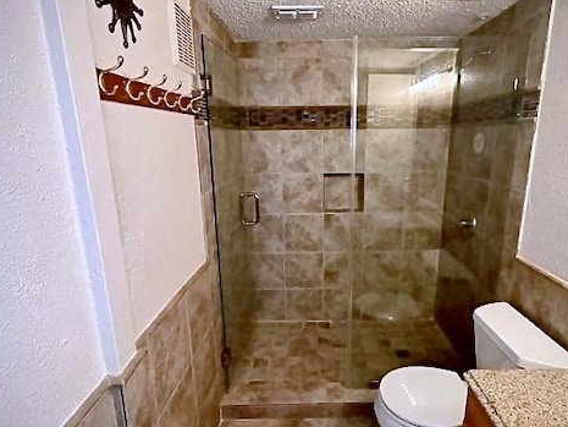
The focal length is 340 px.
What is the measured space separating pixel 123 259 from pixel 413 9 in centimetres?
183

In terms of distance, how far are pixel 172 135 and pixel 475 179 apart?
68.9 inches

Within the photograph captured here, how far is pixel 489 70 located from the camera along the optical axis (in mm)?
1843

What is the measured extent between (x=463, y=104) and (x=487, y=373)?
181 cm

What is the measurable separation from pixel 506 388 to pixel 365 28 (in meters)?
2.05

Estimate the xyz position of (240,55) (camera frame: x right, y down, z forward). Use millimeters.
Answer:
(-291, -1093, 2410)

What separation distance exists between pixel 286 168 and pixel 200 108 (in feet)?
3.28

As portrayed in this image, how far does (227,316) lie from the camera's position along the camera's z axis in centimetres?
211

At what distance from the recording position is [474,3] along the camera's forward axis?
1.65 m

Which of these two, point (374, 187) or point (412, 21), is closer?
point (412, 21)

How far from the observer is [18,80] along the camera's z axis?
71 cm

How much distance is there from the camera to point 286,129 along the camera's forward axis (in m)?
2.50

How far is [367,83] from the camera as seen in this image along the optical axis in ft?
7.22

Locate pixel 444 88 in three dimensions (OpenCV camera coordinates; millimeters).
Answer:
(1096, -848, 2204)

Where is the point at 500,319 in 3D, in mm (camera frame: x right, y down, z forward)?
(937, 460, 1357)

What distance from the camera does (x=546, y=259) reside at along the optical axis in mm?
1329

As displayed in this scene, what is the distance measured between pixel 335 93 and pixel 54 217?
6.74 ft

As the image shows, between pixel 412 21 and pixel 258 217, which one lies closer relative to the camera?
pixel 412 21

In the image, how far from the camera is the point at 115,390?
38.3 inches

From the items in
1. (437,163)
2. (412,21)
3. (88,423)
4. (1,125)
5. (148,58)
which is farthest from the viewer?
(437,163)

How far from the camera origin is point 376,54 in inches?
82.9

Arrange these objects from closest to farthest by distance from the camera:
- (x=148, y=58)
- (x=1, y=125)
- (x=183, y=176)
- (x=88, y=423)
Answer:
(x=1, y=125) → (x=88, y=423) → (x=148, y=58) → (x=183, y=176)

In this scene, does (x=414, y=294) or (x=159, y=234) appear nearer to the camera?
(x=159, y=234)
